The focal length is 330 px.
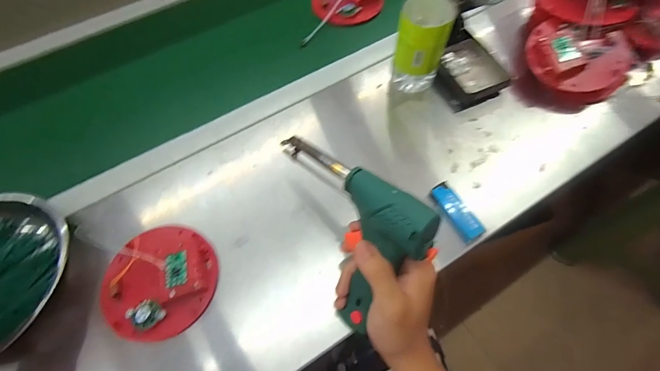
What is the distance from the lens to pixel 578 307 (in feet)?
3.545

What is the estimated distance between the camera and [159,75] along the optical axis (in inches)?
28.16

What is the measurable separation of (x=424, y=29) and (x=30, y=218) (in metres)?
0.529

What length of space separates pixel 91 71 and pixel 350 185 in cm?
59.7

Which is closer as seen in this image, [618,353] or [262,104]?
[262,104]

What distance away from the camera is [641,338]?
39.70 inches

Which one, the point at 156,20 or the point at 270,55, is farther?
the point at 270,55

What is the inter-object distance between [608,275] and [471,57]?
1007 mm

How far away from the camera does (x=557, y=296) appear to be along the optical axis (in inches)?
43.37

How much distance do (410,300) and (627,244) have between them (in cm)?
114.8

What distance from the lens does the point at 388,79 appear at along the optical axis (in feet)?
1.643

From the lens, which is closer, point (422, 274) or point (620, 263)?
point (422, 274)

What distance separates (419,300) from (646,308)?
118.6 centimetres

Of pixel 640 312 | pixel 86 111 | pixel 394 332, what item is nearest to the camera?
pixel 394 332

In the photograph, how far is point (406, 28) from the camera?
0.407 meters

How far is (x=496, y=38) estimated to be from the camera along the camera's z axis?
22.93 inches

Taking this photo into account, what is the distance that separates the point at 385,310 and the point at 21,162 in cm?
65.4

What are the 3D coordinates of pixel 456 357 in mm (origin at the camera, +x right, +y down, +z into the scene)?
(376, 509, 978)

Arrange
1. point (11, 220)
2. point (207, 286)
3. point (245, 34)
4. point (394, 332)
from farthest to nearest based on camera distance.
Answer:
point (245, 34) → point (11, 220) → point (207, 286) → point (394, 332)

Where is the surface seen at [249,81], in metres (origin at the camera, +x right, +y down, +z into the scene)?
(-0.205, -0.264, 0.836)

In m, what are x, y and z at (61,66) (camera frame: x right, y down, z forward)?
(-0.462, -0.204, 0.567)

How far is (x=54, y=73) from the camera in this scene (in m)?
0.566

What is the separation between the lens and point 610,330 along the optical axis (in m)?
1.040
